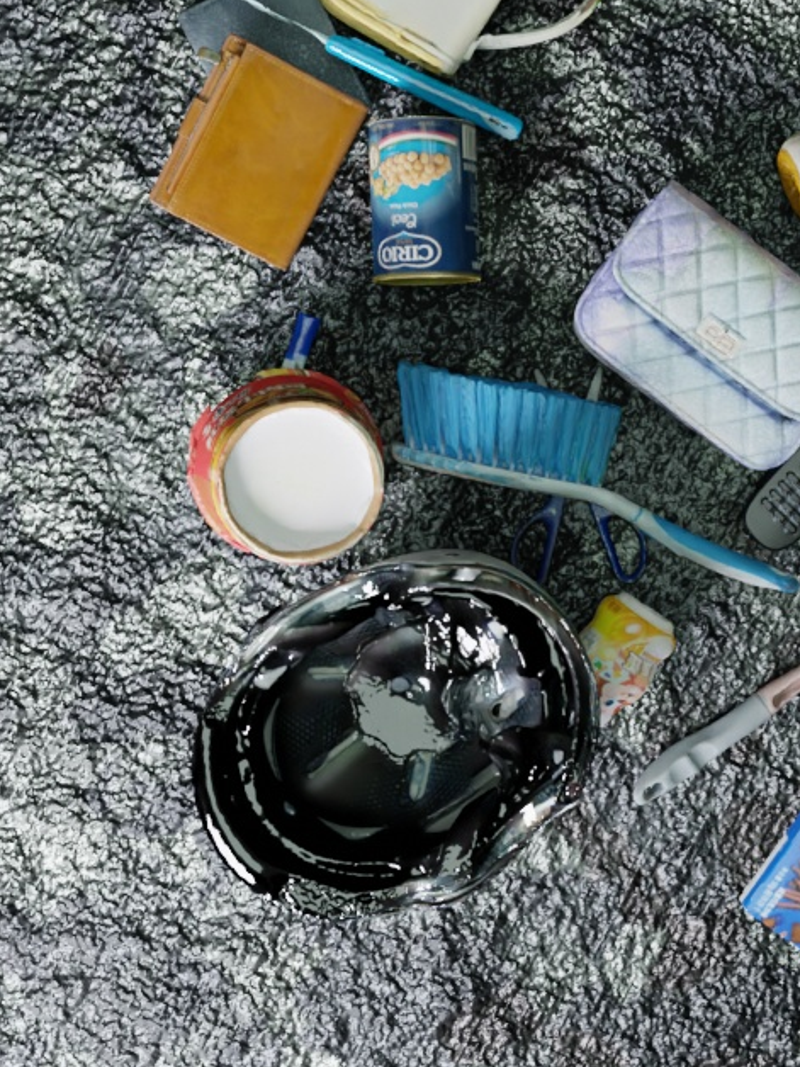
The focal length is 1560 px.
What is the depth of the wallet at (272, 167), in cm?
107.4
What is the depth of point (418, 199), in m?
1.04
